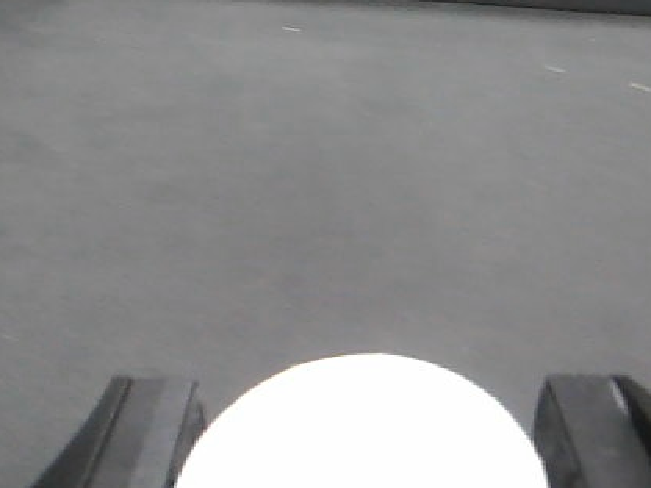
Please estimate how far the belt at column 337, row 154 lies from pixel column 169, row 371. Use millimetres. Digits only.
289

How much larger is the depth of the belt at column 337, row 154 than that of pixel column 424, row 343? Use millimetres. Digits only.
186

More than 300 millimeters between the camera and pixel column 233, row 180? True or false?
true

